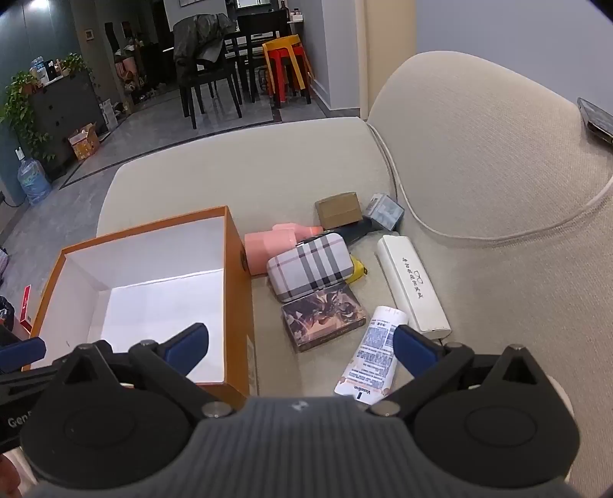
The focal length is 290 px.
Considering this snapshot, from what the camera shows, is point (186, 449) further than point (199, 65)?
No

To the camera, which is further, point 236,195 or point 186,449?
point 236,195

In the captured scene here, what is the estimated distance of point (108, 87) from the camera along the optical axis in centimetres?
278.6

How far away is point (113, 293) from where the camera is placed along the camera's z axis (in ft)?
1.270

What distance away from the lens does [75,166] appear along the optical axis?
2.102 m

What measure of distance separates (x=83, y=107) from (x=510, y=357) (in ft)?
12.578

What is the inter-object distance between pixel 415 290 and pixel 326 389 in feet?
0.530

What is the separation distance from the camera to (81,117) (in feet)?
7.227

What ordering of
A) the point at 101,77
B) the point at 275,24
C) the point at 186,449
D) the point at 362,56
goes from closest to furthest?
the point at 186,449, the point at 362,56, the point at 275,24, the point at 101,77

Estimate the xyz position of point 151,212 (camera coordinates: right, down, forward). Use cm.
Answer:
(-26.9, -7.9, 43.9)

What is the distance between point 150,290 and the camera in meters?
0.382

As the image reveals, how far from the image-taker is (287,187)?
452 millimetres

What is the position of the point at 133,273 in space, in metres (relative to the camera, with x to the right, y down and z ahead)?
(-0.263, 0.023, 0.375)

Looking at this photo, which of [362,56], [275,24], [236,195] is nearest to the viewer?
[236,195]

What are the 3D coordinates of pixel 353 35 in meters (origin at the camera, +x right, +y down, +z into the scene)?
(0.276, -1.350, 1.348)

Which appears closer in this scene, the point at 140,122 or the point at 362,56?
the point at 362,56

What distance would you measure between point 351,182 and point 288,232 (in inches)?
5.92

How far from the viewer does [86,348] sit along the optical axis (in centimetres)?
6.9

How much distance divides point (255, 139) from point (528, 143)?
0.434m

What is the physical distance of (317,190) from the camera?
45.3cm

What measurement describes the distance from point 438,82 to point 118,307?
0.589 meters

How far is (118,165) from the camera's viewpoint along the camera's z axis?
1.831 meters

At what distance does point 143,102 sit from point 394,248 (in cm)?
458.1
